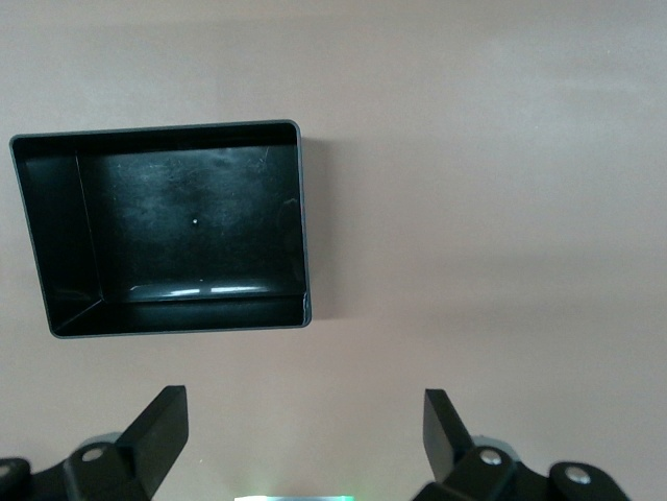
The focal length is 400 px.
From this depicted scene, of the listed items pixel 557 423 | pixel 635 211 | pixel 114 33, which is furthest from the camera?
pixel 557 423

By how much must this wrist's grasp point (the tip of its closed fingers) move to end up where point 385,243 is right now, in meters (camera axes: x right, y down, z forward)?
(0.080, -0.072, 0.409)

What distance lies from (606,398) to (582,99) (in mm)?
450

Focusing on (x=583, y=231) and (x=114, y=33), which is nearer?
(x=114, y=33)

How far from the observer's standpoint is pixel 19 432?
0.631 m

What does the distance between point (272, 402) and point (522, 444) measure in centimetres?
40.4

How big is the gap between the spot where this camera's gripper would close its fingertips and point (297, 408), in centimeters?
49.8

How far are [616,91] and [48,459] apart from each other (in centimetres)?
100.3

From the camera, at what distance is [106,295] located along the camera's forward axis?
0.587 metres

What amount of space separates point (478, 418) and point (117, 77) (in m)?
0.716

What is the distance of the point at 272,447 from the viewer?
638 millimetres

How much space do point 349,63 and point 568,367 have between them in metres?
0.549

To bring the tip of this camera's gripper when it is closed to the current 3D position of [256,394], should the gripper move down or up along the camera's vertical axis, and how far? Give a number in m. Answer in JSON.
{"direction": "down", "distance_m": 0.158}

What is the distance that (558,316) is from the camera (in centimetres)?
59.6

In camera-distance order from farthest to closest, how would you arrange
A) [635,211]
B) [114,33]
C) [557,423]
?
[557,423]
[635,211]
[114,33]

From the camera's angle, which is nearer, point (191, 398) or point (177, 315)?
point (177, 315)

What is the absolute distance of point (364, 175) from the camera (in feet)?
1.815

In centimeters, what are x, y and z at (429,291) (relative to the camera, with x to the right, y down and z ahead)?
(13.6, 5.8, 58.7)

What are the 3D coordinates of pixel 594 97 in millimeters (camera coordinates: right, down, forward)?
(345, -206, 534)

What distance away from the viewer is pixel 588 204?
0.562 metres

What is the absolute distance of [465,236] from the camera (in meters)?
0.571

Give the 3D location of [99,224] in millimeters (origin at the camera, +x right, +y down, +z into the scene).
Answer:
(-335, -38, 566)

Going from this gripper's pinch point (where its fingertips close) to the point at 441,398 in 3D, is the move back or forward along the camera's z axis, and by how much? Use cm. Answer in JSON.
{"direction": "back", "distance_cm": 2.7}

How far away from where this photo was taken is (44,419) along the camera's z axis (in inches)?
24.66

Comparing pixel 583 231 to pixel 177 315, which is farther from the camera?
pixel 583 231

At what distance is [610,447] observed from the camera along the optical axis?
25.23 inches

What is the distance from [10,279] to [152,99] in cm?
33.9
